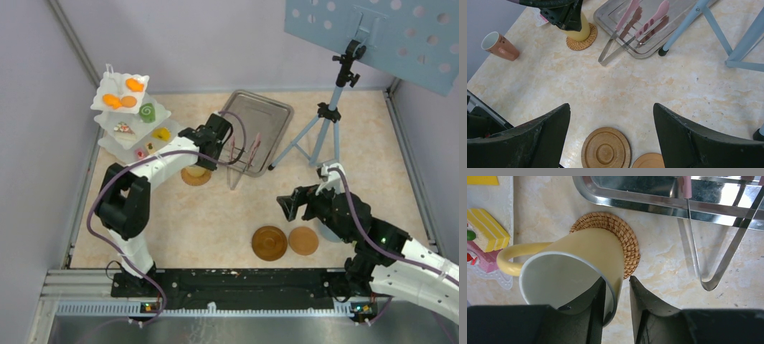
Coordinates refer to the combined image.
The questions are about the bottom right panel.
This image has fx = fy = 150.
To center on the yellow cup at (572, 263), the arm must translate left.
To center on the woven brown coaster at (628, 243), the arm must translate right.
Only counting the approach direction, the yellow cup at (572, 263) is forward of the fingertip plane by 29 millimetres.
